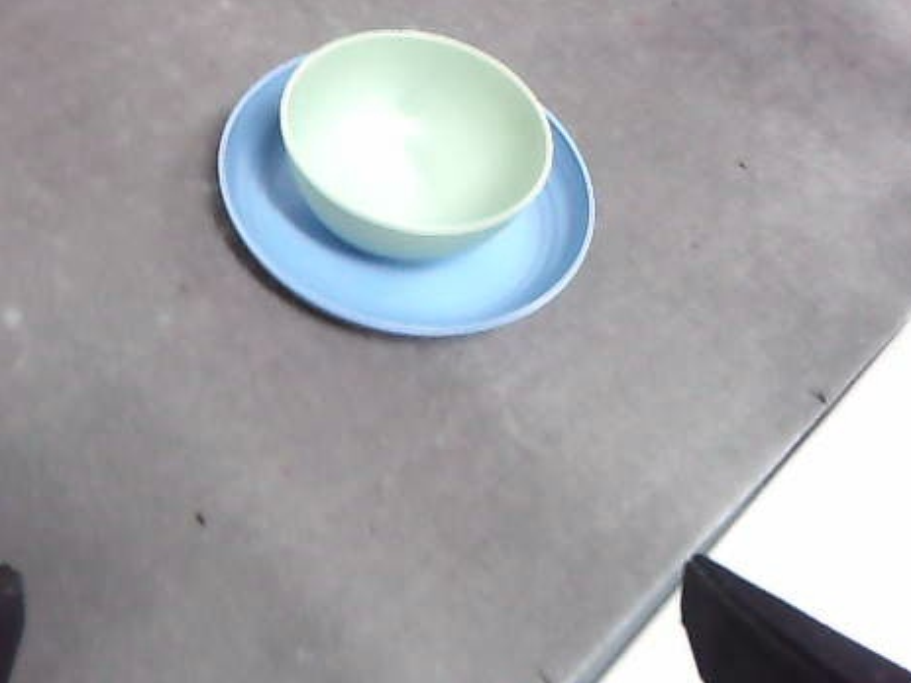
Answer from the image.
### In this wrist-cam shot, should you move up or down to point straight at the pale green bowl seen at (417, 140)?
up

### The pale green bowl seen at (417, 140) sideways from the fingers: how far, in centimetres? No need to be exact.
right: 3 centimeters

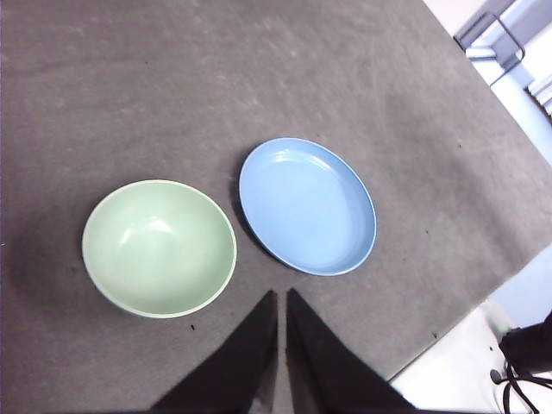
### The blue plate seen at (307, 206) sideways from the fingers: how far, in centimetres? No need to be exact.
right: 3 centimeters

